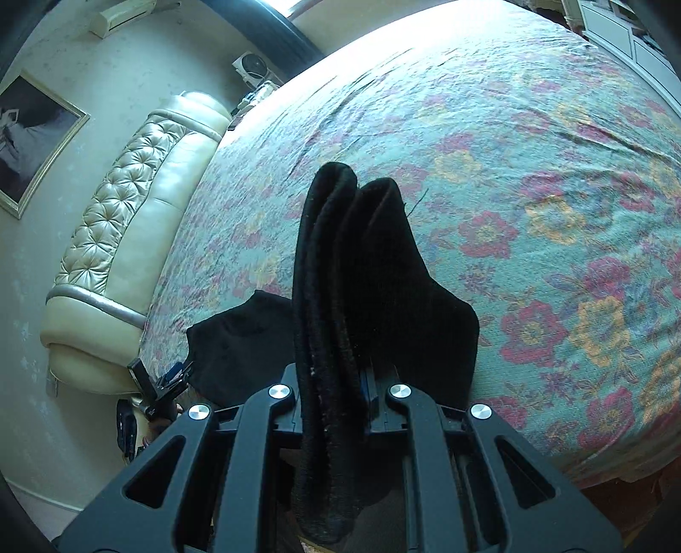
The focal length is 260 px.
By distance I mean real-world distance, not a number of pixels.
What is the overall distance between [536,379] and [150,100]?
260.7 centimetres

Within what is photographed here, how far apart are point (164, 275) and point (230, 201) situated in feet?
1.850

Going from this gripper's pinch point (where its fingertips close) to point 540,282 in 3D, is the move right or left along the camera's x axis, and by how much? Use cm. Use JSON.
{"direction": "right", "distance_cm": 24.5}

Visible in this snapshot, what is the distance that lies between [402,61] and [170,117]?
157.2 cm

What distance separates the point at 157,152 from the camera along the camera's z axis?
1214 mm

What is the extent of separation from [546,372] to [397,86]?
0.769 metres

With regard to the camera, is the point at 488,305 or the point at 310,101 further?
the point at 310,101

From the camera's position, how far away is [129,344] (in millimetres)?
980

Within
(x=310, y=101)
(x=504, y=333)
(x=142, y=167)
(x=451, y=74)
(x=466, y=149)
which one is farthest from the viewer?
(x=142, y=167)

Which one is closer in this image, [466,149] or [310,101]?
[466,149]

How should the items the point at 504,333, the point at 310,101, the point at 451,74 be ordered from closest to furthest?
1. the point at 504,333
2. the point at 451,74
3. the point at 310,101

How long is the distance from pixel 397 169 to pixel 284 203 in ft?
1.063

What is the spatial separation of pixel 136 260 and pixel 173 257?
0.236m

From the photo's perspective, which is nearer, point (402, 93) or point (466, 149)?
point (466, 149)

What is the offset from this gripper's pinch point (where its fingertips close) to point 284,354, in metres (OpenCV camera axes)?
(-0.099, 0.101, 0.303)

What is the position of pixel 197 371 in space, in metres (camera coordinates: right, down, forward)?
(-0.366, 0.246, 0.565)

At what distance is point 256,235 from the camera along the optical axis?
0.689m

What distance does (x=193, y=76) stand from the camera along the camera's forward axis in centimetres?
164.8

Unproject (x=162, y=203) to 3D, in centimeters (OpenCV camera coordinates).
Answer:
(-101.3, -41.2, 119.1)

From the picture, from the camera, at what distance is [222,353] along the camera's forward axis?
0.530 m

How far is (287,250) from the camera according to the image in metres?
0.569

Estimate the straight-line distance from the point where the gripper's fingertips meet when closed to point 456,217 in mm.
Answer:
313

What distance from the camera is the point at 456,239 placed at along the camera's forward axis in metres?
0.346

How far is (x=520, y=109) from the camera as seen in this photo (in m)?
0.342

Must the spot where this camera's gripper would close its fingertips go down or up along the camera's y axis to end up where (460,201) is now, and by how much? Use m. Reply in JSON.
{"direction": "up", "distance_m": 0.152}

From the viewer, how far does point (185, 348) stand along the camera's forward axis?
710 millimetres

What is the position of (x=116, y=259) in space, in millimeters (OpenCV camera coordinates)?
(-1164, -83, 985)
